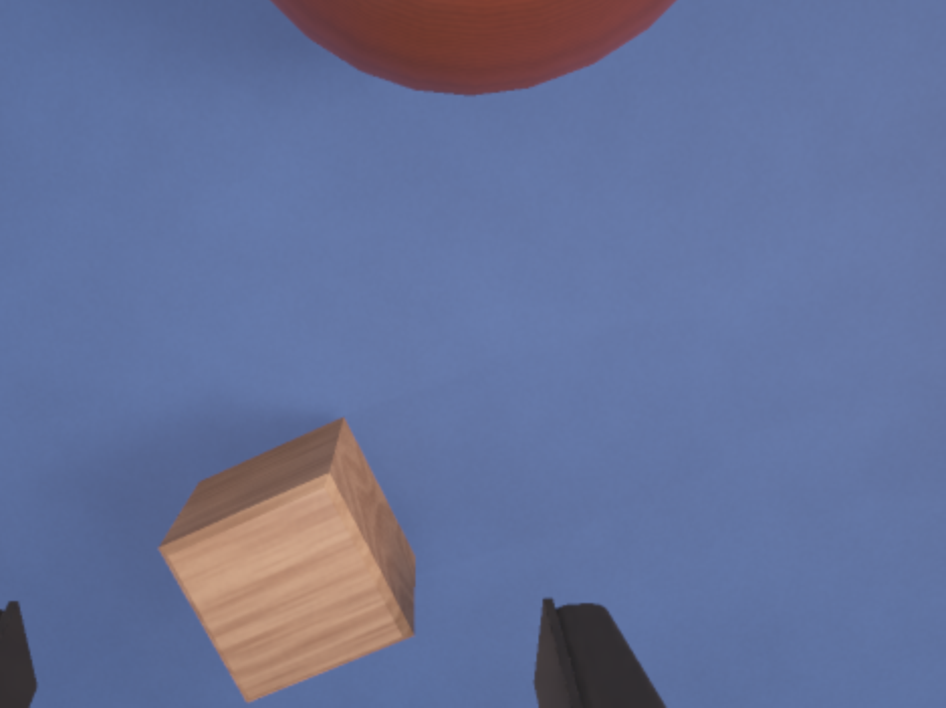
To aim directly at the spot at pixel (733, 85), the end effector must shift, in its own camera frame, up.
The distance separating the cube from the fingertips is 1.0 cm.
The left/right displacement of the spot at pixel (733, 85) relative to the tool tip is 6.1 cm right.
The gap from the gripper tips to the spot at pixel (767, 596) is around 7.7 cm.
